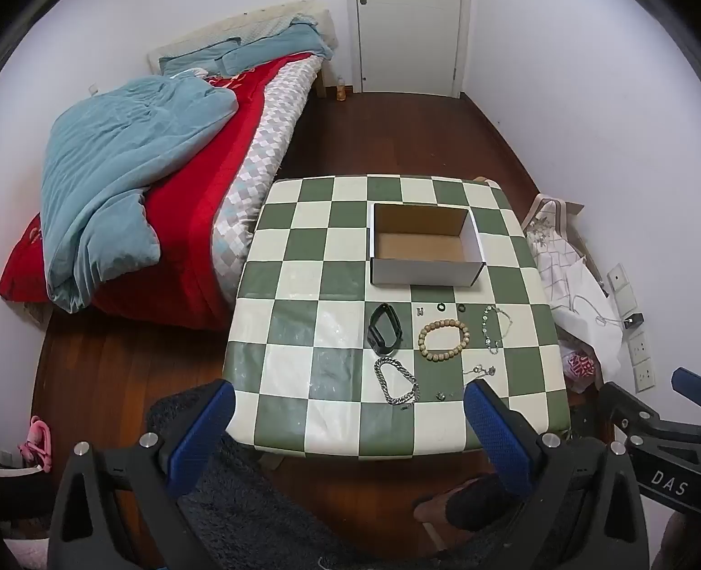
[request] Judging from the image, how far is the black wristband at 384,328 from the empty white cardboard box at 425,266? [centimeters]
[reply] 12
[request] Would the spot at pixel 328,149 be farther from the viewpoint than the empty white cardboard box at 425,266?
[reply] yep
[request] For this image, determine the depth of the green-and-cream checkered table at 301,336. [centimeters]
[reply] 43
[request] 20 cm: is the dark fuzzy rug at 237,491 farther than that from the camera?
[reply] yep
[request] What is the distance between the camera and the black wristband at 384,328? [centimeters]
[reply] 43
[request] Which sits closer to the camera, the spot at pixel 298,143 or the spot at pixel 192,292, in this frame?
[reply] spot at pixel 192,292
